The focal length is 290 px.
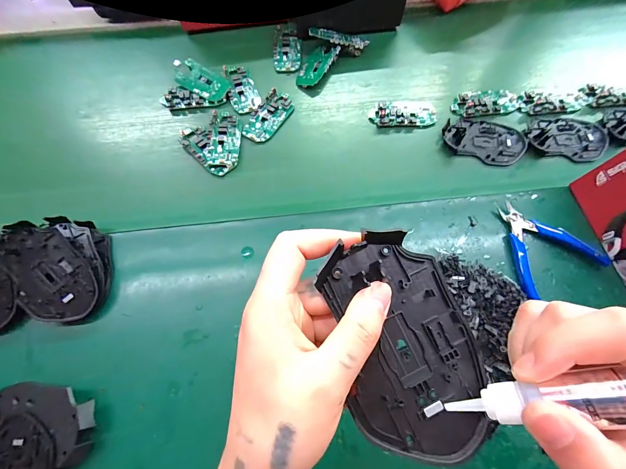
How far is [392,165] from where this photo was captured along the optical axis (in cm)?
41.5

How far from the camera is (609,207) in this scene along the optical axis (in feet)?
1.114

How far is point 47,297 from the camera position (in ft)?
1.021

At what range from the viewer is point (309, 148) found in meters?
0.430

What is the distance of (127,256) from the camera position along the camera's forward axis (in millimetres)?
353

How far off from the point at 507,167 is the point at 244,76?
419mm

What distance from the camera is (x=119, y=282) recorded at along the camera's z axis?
1.114ft

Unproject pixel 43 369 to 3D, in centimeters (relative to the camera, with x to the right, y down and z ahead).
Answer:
(-28.4, 14.2, 30.5)

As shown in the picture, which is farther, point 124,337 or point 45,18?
point 45,18

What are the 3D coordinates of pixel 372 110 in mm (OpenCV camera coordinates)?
(90, -188, 439)

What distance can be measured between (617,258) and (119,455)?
0.584 meters

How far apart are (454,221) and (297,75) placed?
330mm

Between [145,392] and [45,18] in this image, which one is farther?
[45,18]

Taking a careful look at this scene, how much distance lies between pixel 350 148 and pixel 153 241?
297 millimetres

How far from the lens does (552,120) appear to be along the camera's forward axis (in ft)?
1.422

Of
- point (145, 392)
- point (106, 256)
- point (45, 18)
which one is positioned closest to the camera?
point (145, 392)

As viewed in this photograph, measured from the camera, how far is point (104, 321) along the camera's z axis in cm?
32.2

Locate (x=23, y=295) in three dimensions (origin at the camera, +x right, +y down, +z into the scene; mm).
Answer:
(-309, 65, 309)

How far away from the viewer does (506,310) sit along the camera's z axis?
314 mm

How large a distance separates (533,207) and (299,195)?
0.311 metres

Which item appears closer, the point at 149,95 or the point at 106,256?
the point at 106,256

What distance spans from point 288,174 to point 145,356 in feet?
0.941

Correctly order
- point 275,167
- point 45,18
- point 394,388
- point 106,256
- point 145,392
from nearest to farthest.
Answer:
1. point 394,388
2. point 145,392
3. point 106,256
4. point 275,167
5. point 45,18
